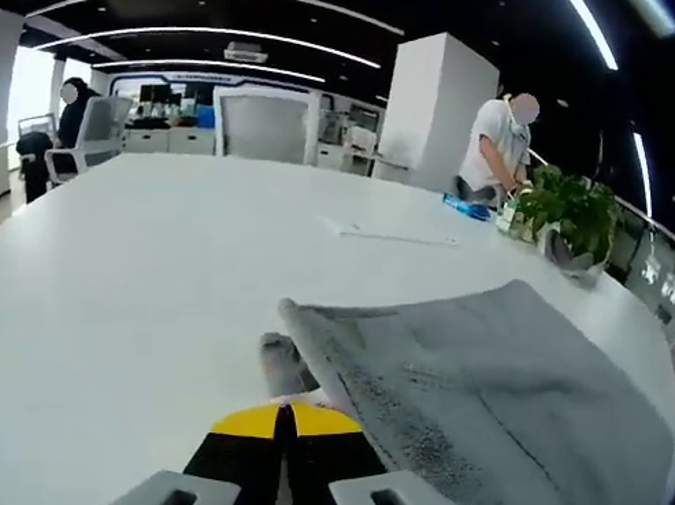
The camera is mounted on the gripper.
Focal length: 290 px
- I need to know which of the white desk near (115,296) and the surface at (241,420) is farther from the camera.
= white desk near (115,296)
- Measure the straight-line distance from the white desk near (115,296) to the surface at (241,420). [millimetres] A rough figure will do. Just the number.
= 142
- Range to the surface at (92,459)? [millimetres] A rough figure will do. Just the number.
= 61
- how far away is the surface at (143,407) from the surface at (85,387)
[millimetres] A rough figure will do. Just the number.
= 34
